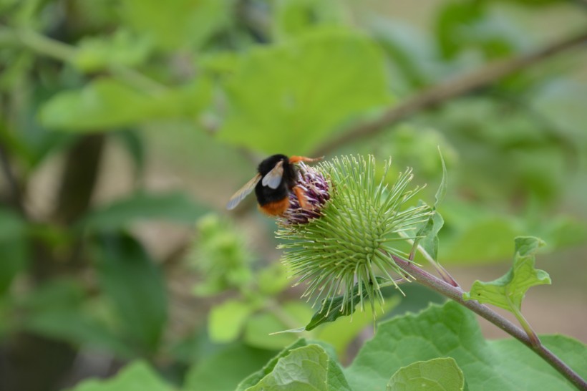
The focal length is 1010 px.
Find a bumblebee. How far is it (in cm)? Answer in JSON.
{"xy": [274, 185], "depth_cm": 21.3}
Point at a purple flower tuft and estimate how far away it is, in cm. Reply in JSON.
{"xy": [311, 194], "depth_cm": 21.3}
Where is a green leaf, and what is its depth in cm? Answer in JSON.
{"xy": [120, 105], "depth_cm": 36.4}
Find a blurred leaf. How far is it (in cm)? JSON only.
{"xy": [303, 90], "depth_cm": 33.8}
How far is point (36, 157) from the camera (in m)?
0.466
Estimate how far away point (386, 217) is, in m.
0.211
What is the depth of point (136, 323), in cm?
44.0
